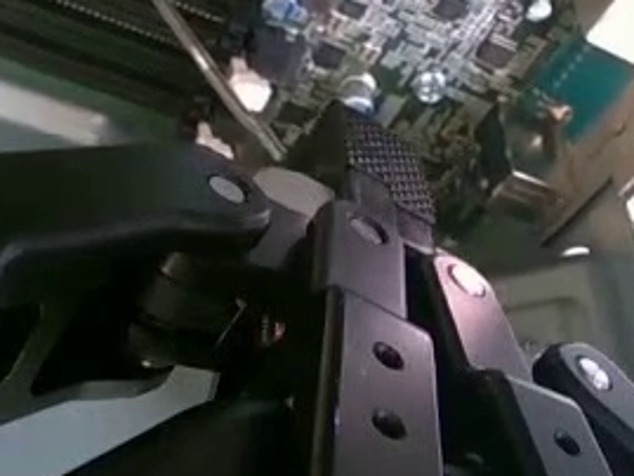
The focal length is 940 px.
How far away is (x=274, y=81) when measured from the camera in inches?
8.53

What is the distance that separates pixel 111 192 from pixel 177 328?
19 millimetres

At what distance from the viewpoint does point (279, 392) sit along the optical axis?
0.095m

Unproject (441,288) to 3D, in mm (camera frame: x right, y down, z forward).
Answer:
(16, 6, 121)

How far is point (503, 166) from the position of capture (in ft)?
0.682

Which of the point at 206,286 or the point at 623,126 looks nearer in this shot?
the point at 206,286

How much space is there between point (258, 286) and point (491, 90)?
12.3cm

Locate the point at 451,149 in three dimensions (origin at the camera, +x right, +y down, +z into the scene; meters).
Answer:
(0.033, -0.022, 0.231)

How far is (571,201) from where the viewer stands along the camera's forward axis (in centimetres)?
20.7

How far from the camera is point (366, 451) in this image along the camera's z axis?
0.256ft

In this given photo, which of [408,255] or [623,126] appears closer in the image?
[408,255]

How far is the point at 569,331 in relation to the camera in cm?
17.9

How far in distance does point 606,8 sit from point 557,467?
4.27 inches

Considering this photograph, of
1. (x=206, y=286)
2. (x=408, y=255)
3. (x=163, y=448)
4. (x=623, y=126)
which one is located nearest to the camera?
(x=163, y=448)

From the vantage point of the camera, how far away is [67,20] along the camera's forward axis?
0.203 metres

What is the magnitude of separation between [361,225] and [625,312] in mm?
82

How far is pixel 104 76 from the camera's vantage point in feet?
0.703

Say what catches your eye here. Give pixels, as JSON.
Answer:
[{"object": "thin wire locking lever", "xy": [173, 1]}]
